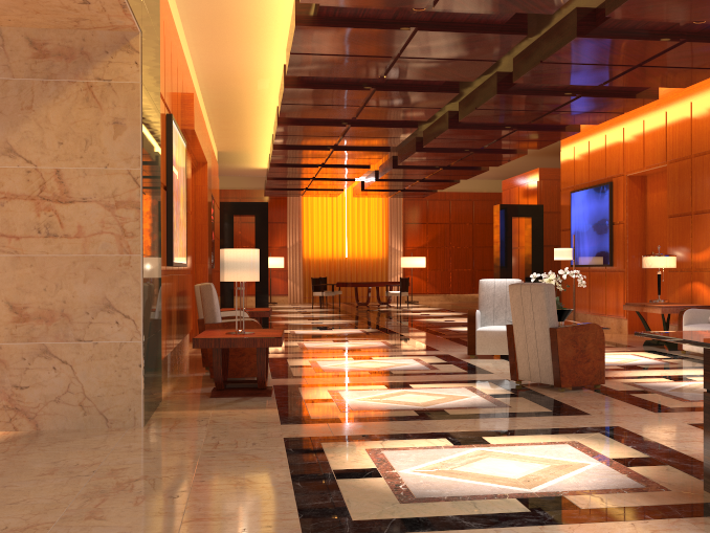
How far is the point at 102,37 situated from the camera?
6.51 m

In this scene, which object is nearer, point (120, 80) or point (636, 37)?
point (120, 80)

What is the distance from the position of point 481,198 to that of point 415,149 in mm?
14633

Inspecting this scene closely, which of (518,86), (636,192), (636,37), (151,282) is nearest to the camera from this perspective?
(151,282)

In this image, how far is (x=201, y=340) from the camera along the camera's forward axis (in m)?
7.66

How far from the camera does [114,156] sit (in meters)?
6.52

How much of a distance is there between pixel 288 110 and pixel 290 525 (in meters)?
9.48

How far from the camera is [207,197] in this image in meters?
14.4

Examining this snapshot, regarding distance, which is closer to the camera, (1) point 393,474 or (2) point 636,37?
(1) point 393,474

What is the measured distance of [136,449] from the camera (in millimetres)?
5710

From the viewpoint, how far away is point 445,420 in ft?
21.8

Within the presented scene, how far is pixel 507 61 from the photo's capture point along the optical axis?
13627mm

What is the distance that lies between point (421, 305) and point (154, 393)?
70.6 feet

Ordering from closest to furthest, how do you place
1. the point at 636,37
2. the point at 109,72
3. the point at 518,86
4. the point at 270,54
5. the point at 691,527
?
1. the point at 691,527
2. the point at 109,72
3. the point at 636,37
4. the point at 518,86
5. the point at 270,54

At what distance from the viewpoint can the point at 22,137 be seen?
21.2 ft

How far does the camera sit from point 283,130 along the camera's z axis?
14663 mm

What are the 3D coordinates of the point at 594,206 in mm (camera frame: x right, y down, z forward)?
(4281, -1069, 16385)

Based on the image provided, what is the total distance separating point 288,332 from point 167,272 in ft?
23.6

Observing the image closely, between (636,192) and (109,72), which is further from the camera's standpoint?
(636,192)

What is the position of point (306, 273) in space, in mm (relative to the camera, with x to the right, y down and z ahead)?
(-1597, 244, 30864)

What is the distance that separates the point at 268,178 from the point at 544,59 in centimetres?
1370

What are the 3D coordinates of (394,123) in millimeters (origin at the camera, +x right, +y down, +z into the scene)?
(611, -2215, 14340)

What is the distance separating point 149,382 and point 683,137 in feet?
30.1
